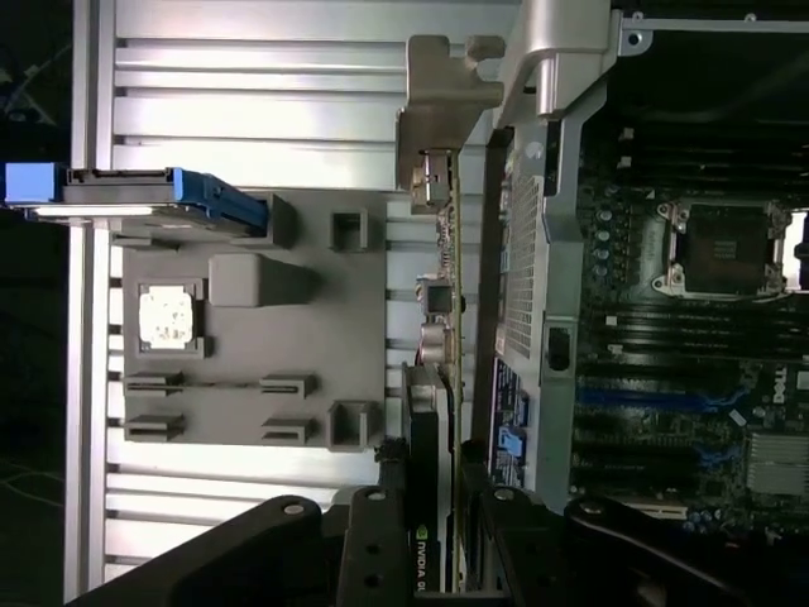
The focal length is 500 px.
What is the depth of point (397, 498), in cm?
10.7
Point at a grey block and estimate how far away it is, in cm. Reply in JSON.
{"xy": [245, 278], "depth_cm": 26.3}
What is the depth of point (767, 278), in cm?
36.4
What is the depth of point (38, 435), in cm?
128.9
